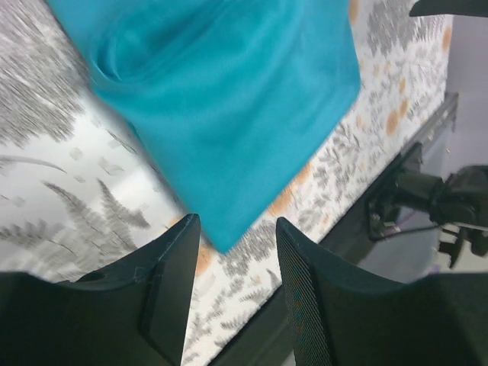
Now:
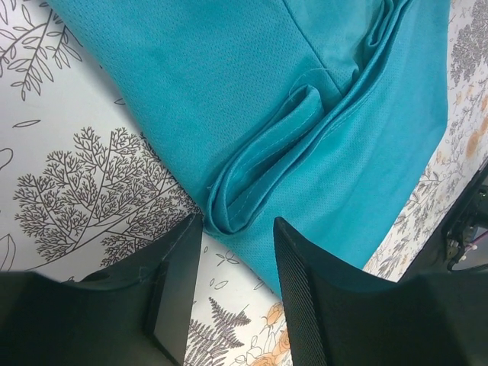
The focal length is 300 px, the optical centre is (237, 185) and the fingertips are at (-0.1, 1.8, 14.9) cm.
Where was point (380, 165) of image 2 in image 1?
[290, 96]
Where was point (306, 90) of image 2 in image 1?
out of view
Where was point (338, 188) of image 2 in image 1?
[244, 92]
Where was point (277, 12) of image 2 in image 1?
out of view
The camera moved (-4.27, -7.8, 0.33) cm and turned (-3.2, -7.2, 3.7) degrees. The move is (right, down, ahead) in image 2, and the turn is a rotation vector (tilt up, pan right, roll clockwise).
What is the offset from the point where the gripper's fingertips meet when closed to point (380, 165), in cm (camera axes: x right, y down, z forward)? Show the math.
In image 1: (290, 96)
Lens distortion: small
With the camera's turn undone = (290, 96) rotated by (3.2, 7.2, -3.7) degrees = (325, 70)
Shift in y = 70 - 165 = -95 px
Pixels from centre = 70 - 185 = -115 px
Depth = (focal length × move down - pixels from centre × move ahead) / shift = (300 × (-7.8) - (-115) × 0.33) / (-95) = (-2340 - (-37.95)) / (-95) = -2302.05 / (-95) = 24.2 cm
Right of the camera = (x - centre x) × depth / focal length = (380 - 237) × 24.2 / 300 = 11.5 cm
Down from the camera = (y - centre y) × depth / focal length = (165 - 185) × 24.2 / 300 = -1.6 cm
From the fingertips = (right, down, depth) - fingertips = (11.5, -1.6, 24.2) - (-0.1, 1.8, 14.9) = (11.6, -3.4, 9.3) cm
Would closing now pinch that exact spot? no
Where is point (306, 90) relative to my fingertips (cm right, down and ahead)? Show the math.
In image 1: out of view, so can't triangulate
Depth by eye ≈ 15.8 cm
Right of the camera = (x - centre x) × depth / focal length = (306 - 237) × 15.8 / 300 = 3.6 cm
Down from the camera = (y - centre y) × depth / focal length = (90 - 185) × 15.8 / 300 = -5.0 cm
From the fingertips = (right, down, depth) - fingertips = (3.6, -5.0, 15.8) - (-0.1, 1.8, 14.9) = (3.7, -6.8, 0.9) cm
Would closing now pinch that exact spot? no
